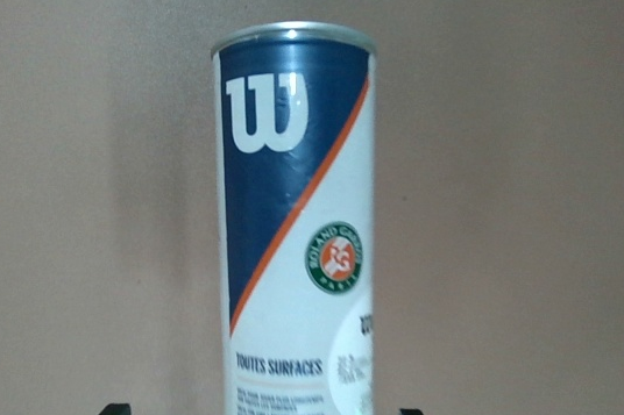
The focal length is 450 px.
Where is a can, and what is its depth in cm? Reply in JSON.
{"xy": [293, 80], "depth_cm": 17.5}
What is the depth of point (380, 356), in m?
0.27
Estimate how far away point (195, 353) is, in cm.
25.9
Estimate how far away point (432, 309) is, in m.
0.28
